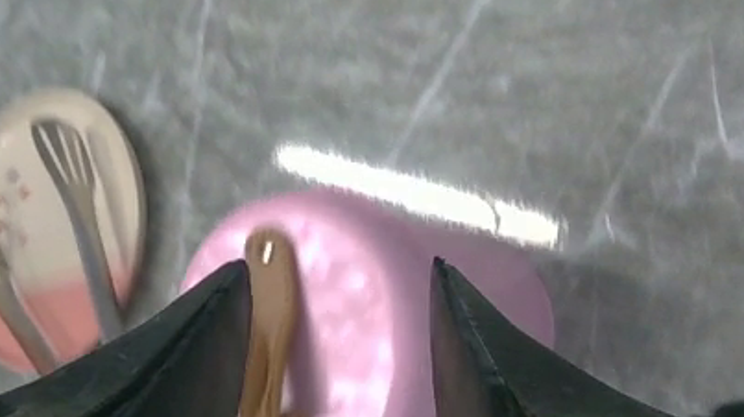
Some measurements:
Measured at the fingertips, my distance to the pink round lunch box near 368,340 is 82mm.
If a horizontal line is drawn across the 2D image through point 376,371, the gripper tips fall above it.
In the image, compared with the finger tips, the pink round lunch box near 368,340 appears lower.
